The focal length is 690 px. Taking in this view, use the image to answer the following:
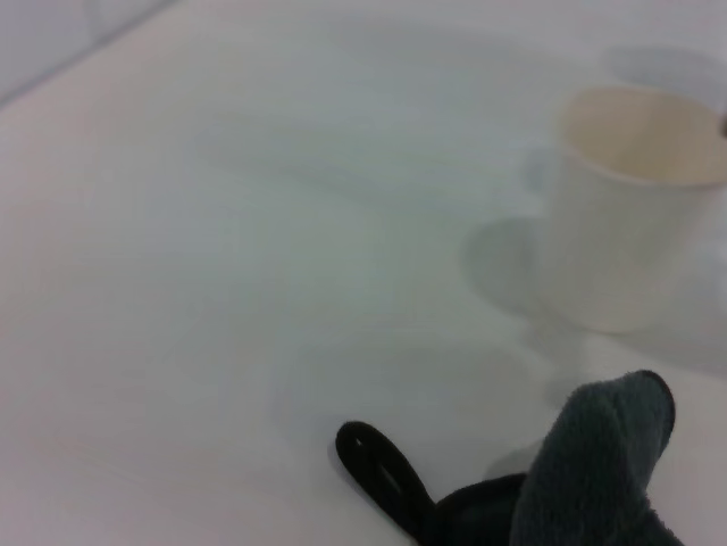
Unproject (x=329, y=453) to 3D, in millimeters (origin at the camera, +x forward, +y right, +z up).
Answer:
(242, -9, -62)

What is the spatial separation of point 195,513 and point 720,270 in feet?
0.848

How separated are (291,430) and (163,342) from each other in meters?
0.066

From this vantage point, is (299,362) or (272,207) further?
(272,207)

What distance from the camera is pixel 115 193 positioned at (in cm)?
34.1

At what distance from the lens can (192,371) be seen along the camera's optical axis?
265 mm

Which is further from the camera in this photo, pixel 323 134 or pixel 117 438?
pixel 323 134

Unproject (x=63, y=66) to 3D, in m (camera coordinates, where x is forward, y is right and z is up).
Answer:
(0.415, -0.174, 0.124)

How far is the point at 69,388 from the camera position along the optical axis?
0.837ft

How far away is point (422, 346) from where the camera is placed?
11.08 inches

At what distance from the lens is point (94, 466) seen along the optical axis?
0.765 ft

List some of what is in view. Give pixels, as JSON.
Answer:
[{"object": "whitish plastic cup", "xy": [631, 204]}]

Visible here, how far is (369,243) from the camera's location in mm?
326

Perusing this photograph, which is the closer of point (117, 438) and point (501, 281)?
point (117, 438)

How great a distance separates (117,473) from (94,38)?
0.993 feet

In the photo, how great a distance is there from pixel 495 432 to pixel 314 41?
0.324 m

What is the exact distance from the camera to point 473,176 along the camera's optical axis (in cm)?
37.2

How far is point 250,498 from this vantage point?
228 mm
